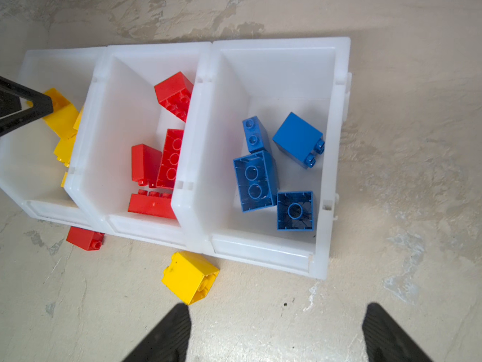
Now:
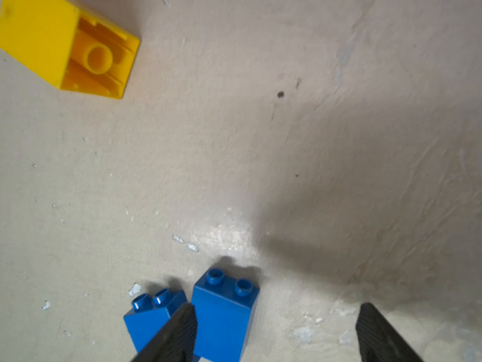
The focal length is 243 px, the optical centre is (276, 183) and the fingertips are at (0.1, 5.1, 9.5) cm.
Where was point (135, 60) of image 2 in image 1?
[215, 279]
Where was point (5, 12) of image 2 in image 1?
[170, 269]
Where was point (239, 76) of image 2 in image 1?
[266, 293]
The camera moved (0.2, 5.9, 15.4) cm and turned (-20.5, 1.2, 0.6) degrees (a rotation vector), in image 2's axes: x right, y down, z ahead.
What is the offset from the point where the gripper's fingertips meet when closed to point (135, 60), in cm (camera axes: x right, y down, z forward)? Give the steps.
In image 1: (215, 279)
Lens distortion: small, but non-square pixels can throw off triangulation
Depth ~ 12.8 cm
Right of the camera ~ -7.4 cm
Down from the camera ~ -6.0 cm
Offset = (right, down, depth) - fingertips = (-7.4, -6.0, 12.8) - (0.1, 5.1, 9.5) = (-7.5, -11.1, 3.3) cm
Is that point where the fingertips would close? no
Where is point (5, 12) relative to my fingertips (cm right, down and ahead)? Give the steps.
In image 1: (170, 269)
Lens distortion: small, but non-square pixels can throw off triangulation
Depth ~ 10.3 cm
Right of the camera ~ -11.6 cm
Down from the camera ~ -6.8 cm
Offset = (right, down, depth) - fingertips = (-11.6, -6.8, 10.3) - (0.1, 5.1, 9.5) = (-11.7, -11.9, 0.8) cm
Is that point where the fingertips would close? no
